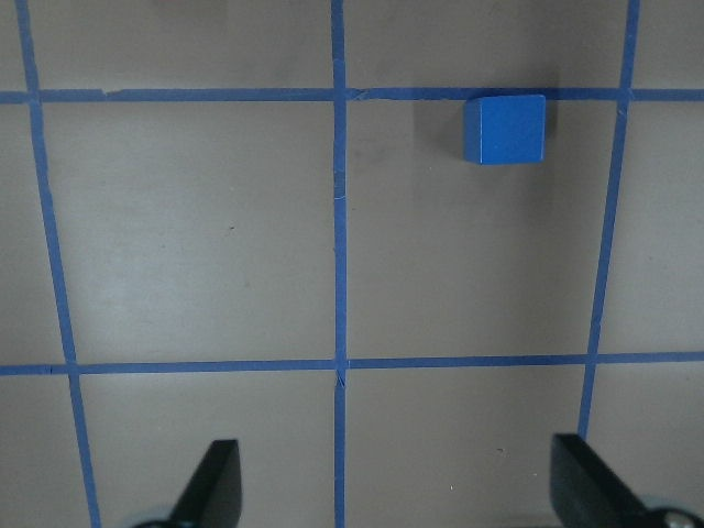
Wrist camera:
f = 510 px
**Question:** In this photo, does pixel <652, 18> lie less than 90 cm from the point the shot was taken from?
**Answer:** Yes

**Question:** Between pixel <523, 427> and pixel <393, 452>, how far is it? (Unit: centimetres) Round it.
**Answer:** About 13 cm apart.

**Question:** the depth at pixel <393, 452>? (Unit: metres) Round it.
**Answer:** I'd say 0.50 m.

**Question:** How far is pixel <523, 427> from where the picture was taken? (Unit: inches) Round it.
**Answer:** 20 in, roughly.

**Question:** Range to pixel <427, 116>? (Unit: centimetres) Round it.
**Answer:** Approximately 42 cm.

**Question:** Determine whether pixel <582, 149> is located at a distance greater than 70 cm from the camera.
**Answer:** No

